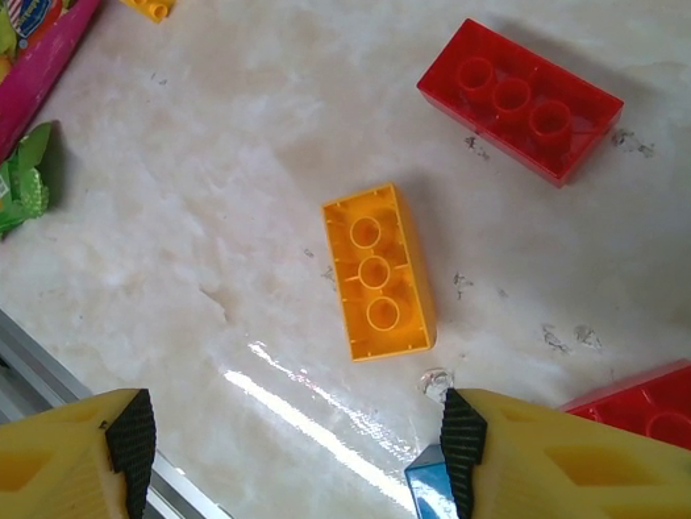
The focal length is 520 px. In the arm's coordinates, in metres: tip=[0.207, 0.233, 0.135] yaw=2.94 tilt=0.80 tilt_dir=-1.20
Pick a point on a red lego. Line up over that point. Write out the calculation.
Red lego: pixel (523, 102)
Where the gripper would land: (453, 364)
Gap right in the image ≈ 0.035 m
Gap up in the image ≈ 0.096 m
Image right, in the arm's axes = (cos(yaw), sin(yaw)) = (cos(2.94), sin(2.94)) = (-0.980, 0.200)
Image up, in the arm's axes = (-sin(yaw), cos(yaw)) = (-0.200, -0.980)
Move = gap right × image right + gap up × image up = 0.035 × (-0.980, 0.200) + 0.096 × (-0.200, -0.980) = (-0.054, -0.087) m
Goal = tip + move = (0.207, 0.233) + (-0.054, -0.087) = (0.153, 0.146) m
Length of the move = √((-0.054)² + (-0.087)²) = 0.102 m
Lined up before moving (within 0.02 m)? 0.102 ≥ 0.02, so no
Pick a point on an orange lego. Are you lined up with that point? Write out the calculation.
Orange lego: pixel (377, 252)
Where the gripper would land: (453, 364)
Gap right in the image ≈ -0.023 m
Gap up in the image ≈ 0.043 m
Image right, in the arm's axes = (cos(yaw), sin(yaw)) = (cos(2.94), sin(2.94)) = (-0.980, 0.200)
Image up, in the arm's axes = (-sin(yaw), cos(yaw)) = (-0.200, -0.980)
Move = gap right × image right + gap up × image up = -0.023 × (-0.980, 0.200) + 0.043 × (-0.200, -0.980) = (0.014, -0.047) m
Goal = tip + move = (0.207, 0.233) + (0.014, -0.047) = (0.221, 0.186) m
Length of the move = √(0.014² + (-0.047)²) = 0.049 m
Lined up (within 0.02 m)? 0.049 ≥ 0.02, so no
